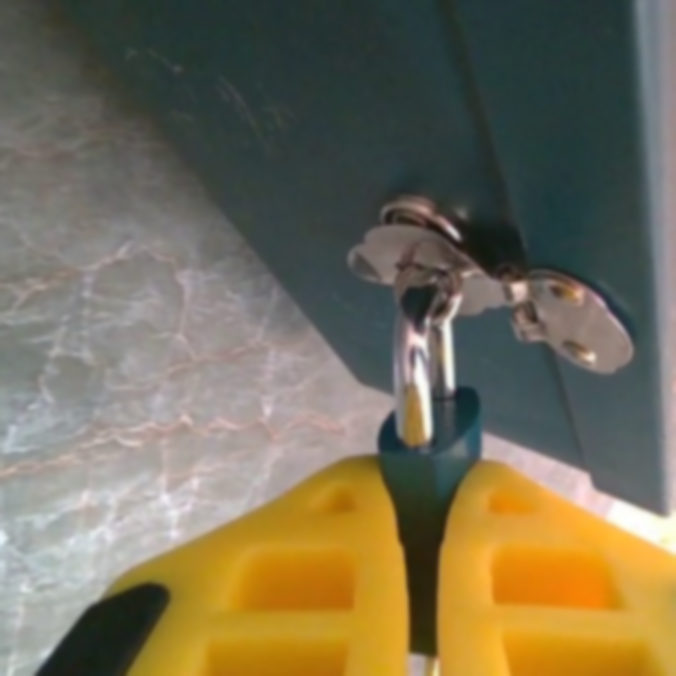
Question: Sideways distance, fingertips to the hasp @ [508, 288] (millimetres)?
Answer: Right: 10 mm

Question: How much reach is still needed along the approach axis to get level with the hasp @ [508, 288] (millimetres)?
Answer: 6 mm

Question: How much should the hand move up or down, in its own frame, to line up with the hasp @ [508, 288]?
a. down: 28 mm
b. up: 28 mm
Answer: b

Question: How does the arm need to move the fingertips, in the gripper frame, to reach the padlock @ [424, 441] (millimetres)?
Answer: Right: 0 mm; up: 14 mm; back: 4 mm

